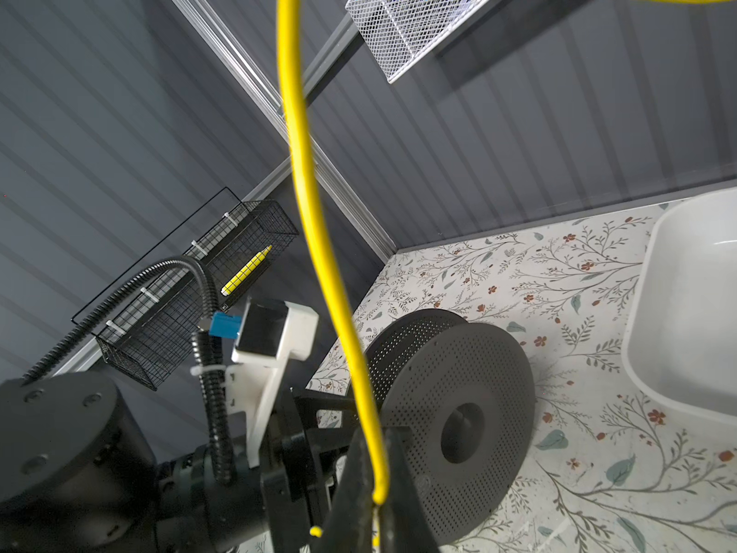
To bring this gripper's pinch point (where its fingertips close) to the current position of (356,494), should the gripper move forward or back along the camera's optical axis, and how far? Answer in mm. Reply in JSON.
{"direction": "back", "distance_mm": 26}

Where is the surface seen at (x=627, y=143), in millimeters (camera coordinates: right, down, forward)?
(385, -185, 441)

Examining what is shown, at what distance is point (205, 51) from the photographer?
0.719 m

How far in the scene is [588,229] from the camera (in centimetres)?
48.7

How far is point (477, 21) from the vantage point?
0.437m

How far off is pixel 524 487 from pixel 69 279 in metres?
0.768

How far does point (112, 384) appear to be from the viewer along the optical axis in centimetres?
15.8

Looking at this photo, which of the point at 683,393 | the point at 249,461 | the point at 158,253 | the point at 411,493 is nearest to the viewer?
the point at 411,493

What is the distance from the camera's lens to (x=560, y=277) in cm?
46.3

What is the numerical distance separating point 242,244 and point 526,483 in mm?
668

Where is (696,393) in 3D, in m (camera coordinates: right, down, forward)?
(0.298, 0.099, 0.273)

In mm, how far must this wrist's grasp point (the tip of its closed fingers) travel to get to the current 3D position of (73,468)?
126

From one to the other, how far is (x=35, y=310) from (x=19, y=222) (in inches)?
5.59

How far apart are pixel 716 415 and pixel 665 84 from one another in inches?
14.99

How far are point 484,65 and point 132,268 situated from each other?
0.725 meters

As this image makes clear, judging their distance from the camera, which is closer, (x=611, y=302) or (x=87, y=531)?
(x=87, y=531)

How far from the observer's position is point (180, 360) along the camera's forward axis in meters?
0.654

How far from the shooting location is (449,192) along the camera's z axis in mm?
698

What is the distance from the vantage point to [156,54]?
2.180ft

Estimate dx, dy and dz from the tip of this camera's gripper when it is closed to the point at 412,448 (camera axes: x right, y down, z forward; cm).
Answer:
(3.1, 7.3, 14.1)

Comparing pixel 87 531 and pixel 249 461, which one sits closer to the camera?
pixel 87 531

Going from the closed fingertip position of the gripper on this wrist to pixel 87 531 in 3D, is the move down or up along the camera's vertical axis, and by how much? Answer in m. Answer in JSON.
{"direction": "down", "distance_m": 0.054}

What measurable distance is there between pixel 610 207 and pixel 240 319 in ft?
1.906

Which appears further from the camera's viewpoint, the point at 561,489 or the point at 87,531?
the point at 561,489

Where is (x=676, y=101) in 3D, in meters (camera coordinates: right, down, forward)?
(0.396, -0.210, 0.379)

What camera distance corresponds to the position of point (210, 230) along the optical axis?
68.0 centimetres

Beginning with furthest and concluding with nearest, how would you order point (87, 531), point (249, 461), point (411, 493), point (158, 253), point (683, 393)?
point (158, 253) → point (683, 393) → point (249, 461) → point (87, 531) → point (411, 493)
